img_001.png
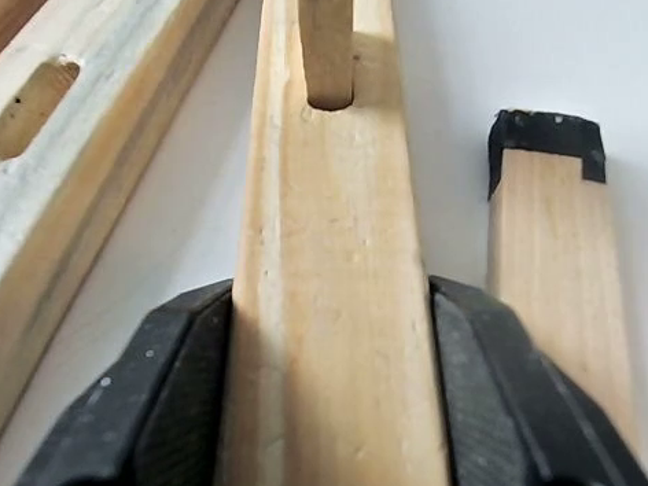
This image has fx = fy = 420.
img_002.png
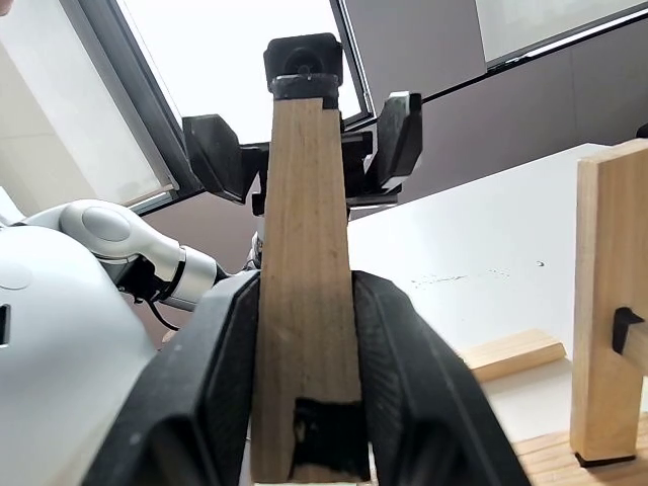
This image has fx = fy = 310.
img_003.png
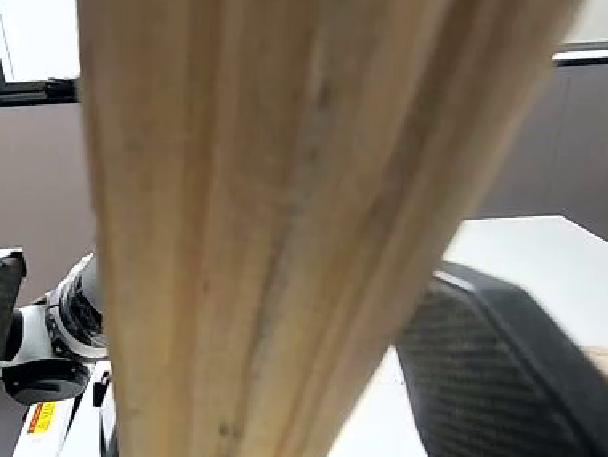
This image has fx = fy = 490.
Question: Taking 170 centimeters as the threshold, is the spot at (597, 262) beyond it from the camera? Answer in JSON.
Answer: {"value": false}

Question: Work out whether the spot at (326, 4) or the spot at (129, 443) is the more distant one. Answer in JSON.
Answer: {"value": "spot at (129, 443)"}

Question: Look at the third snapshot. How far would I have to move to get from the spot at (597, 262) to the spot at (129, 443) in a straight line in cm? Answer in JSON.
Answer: {"value_cm": 82.8}

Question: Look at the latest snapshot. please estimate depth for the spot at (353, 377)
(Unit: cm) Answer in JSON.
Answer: {"value_cm": 7.7}

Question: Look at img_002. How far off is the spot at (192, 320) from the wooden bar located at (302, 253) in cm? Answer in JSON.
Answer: {"value_cm": 3.9}

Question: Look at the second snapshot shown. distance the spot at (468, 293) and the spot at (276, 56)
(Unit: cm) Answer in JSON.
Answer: {"value_cm": 39.4}

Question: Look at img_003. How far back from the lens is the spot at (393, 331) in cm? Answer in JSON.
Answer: {"value_cm": 7.4}

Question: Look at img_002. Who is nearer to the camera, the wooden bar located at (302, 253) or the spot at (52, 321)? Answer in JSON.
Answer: {"value": "wooden bar located at (302, 253)"}

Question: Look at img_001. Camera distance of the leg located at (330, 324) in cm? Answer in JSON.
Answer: {"value_cm": 7.8}

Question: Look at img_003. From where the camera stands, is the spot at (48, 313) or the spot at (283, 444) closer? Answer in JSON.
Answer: {"value": "spot at (283, 444)"}

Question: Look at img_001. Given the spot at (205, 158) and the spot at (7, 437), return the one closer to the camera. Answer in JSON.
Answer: {"value": "spot at (7, 437)"}

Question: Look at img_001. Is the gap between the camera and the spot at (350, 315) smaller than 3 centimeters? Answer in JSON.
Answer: {"value": false}

